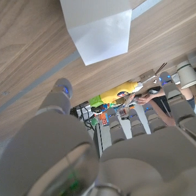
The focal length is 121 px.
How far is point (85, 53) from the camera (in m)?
0.152
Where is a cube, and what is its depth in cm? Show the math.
Position in the image: (97, 30)
Opposite edges: (68, 33), (129, 33)
Apparent size = 129 - 68 = 61 px
Physical size ≈ 6.9 cm
Distance from the camera = focal length · physical size / apparent size = 121 · 6.9 / 61 = 13.7 cm
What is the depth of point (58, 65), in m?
0.265
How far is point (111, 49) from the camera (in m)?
0.162
